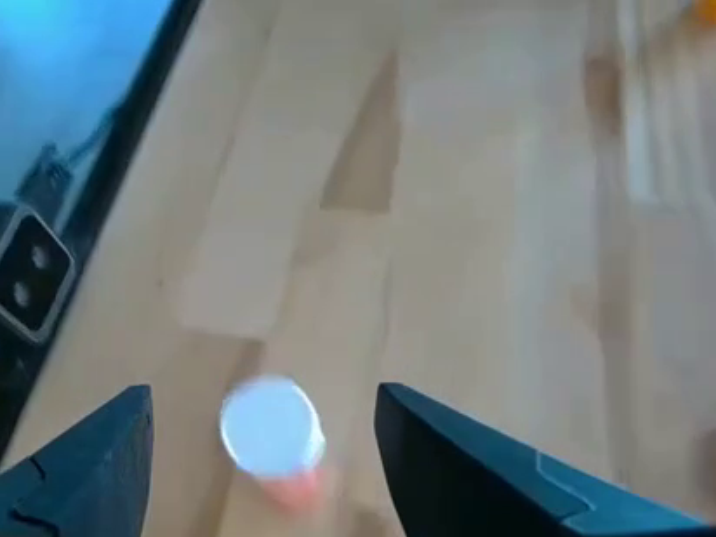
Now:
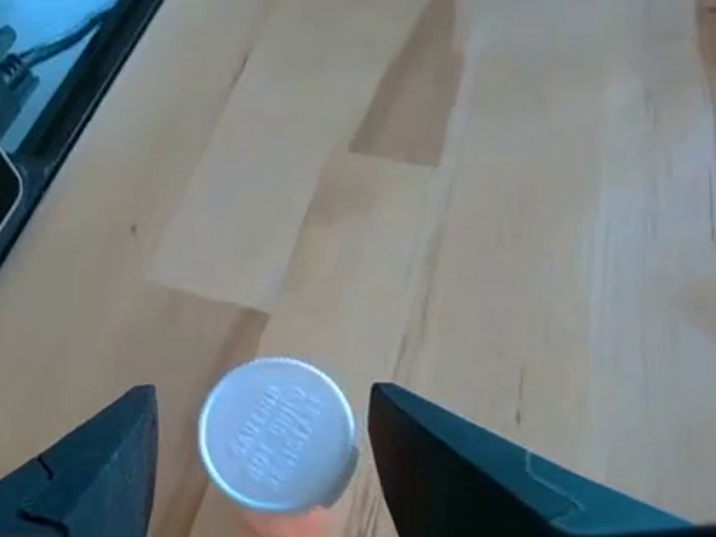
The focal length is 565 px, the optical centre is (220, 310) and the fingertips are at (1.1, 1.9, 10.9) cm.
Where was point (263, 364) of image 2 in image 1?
[262, 381]
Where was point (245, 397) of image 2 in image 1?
[251, 406]
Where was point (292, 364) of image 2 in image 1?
[280, 380]
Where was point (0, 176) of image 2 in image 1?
[57, 258]
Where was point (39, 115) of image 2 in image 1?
[76, 202]
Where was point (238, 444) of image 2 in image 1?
[252, 439]
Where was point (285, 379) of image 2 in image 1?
[276, 392]
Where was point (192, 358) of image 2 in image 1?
[210, 381]
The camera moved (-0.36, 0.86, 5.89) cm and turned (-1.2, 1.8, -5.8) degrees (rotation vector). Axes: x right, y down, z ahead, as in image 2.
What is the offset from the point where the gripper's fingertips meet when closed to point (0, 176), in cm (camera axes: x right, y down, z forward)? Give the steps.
Same point in image 1: (57, 258)
Lens distortion: small
Corrected for the turn = (57, 258) rotated by (1.2, -1.8, 5.8) degrees = (44, 228)
Disparity in y = 228 − 176 = 52 px
Pixels from centre = 228 − 310 = -82 px
Depth = (focal length × move down − pixels from centre × move ahead) ÷ disparity = (565 × 0.86 − (-82) × 5.89) ÷ 52 = (485.9 − (-482.98)) ÷ 52 = 968.88 ÷ 52 = 18.6 cm
Right of the camera = (x − centre x) × depth ÷ focal length = (0 − 220) × 18.6 ÷ 565 = -7.2 cm
Down from the camera = (y − centre y) × depth ÷ focal length = (176 − 310) × 18.6 ÷ 565 = -4.4 cm
From the fingertips = (right, down, depth) − fingertips = (-7.2, -4.4, 18.6) − (1.1, 1.9, 10.9) = (-8.3, -6.3, 7.7) cm
Between the fingers? no
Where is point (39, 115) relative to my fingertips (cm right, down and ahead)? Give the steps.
Same point in image 1: (76, 202)
Lens distortion: small
Corrected for the turn = (76, 202) rotated by (1.2, -1.8, 5.8) degrees = (69, 174)
Disparity in y = 174 − 115 = 59 px
Pixels from centre = 174 − 310 = -136 px
Depth = (focal length × move down − pixels from centre × move ahead) ÷ disparity = (565 × 0.86 − (-136) × 5.89) ÷ 59 = (485.9 − (-801.04)) ÷ 59 = 1286.94 ÷ 59 = 21.8 cm
Right of the camera = (x − centre x) × depth ÷ focal length = (39 − 220) × 21.8 ÷ 565 = -7.0 cm
Down from the camera = (y − centre y) × depth ÷ focal length = (115 − 310) × 21.8 ÷ 565 = -7.5 cm
From the fingertips = (right, down, depth) − fingertips = (-7.0, -7.5, 21.8) − (1.1, 1.9, 10.9) = (-8.1, -9.4, 10.9) cm
Between the fingers? no
